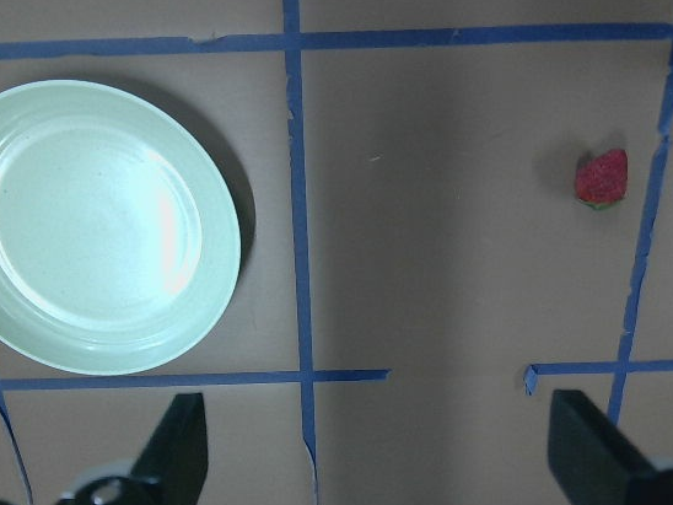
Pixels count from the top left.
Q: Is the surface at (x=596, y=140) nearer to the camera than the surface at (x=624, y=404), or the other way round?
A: the surface at (x=596, y=140)
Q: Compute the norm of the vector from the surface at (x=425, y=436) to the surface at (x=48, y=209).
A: 32.3 centimetres
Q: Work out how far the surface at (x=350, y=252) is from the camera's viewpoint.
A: 40.0 centimetres
